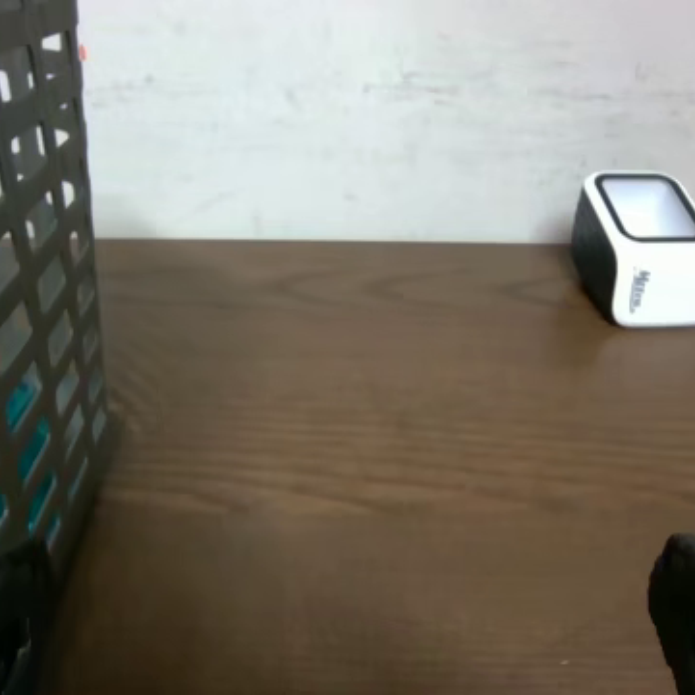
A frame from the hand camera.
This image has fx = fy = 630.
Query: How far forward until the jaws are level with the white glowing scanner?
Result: ~37 centimeters
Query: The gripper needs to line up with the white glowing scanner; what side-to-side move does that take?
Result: Right by 22 centimeters
